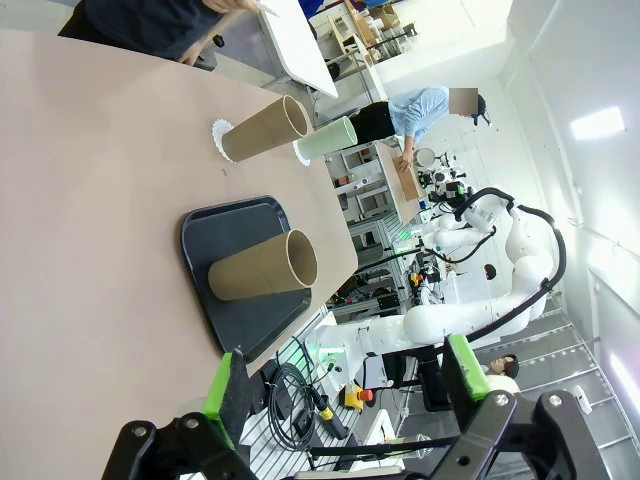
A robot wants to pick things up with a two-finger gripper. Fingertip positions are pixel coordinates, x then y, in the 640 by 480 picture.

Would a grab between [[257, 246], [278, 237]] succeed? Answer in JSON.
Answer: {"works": true}

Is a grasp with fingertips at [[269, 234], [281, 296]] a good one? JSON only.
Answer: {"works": true}

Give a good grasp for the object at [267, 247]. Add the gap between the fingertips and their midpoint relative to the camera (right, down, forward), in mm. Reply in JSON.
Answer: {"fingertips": [[264, 236], [284, 296]], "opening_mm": 88, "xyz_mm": [-64, 32, 503]}

